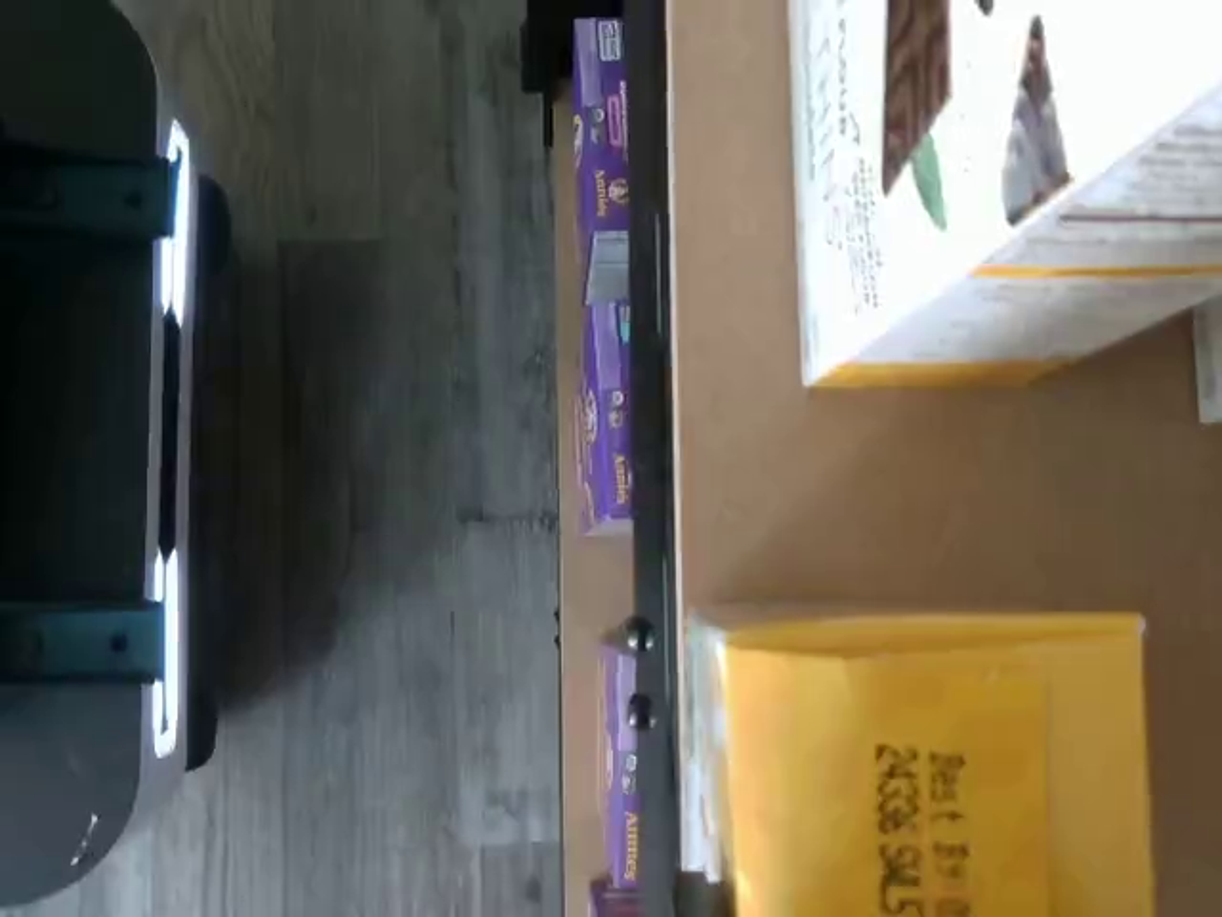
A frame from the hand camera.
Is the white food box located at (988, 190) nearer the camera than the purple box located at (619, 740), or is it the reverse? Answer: the white food box
